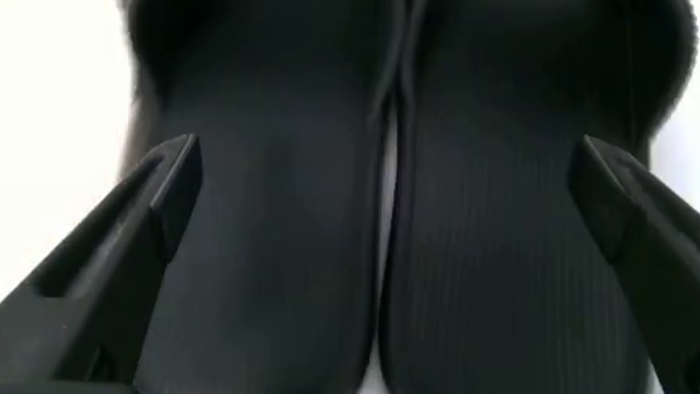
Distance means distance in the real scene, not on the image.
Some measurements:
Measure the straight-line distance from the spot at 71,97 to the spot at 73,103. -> 0.4 centimeters
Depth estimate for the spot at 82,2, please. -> 25.8 centimeters
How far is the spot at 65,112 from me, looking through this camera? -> 23.7 centimeters
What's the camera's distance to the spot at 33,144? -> 22.9 centimeters
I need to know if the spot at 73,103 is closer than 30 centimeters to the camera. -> yes
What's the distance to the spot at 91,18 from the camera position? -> 25.6 centimeters
